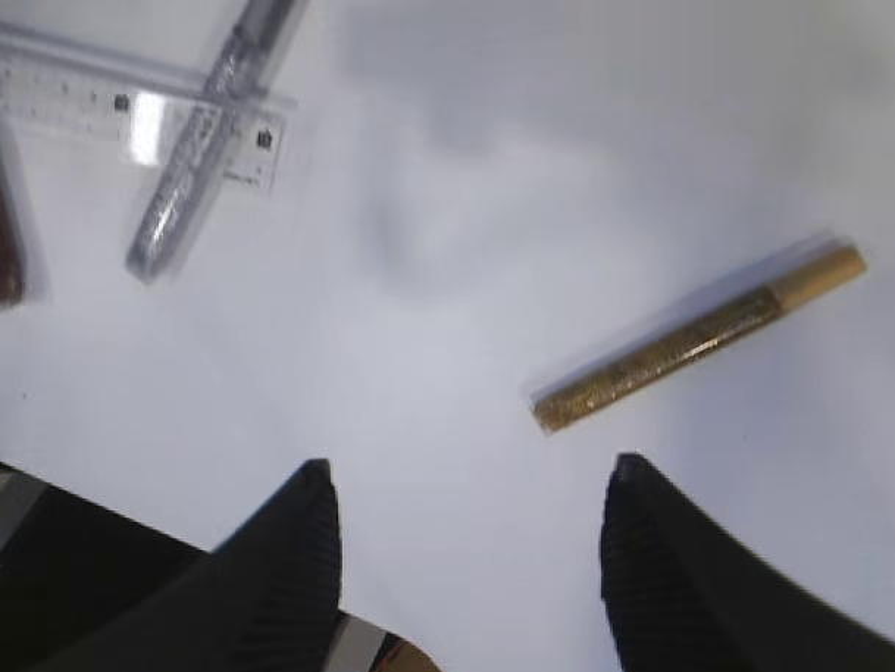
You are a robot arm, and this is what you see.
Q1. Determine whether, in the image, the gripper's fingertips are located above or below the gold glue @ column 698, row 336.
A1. below

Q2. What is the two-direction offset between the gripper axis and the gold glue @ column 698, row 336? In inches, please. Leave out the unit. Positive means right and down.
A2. 3.4, 1.6

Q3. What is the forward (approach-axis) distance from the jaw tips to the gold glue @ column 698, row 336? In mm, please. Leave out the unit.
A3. 136

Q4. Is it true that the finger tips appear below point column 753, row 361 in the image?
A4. yes

